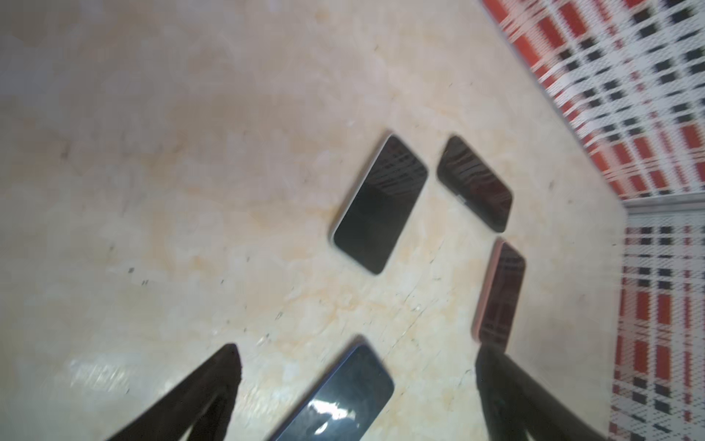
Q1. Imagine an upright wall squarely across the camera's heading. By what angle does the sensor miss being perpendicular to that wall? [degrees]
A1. 28

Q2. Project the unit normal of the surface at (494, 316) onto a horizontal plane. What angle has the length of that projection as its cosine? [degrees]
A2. 89

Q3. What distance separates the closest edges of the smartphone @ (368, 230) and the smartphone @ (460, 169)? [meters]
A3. 0.030

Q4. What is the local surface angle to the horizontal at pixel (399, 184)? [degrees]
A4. 1

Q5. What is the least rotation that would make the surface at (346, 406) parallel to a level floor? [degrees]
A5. 1

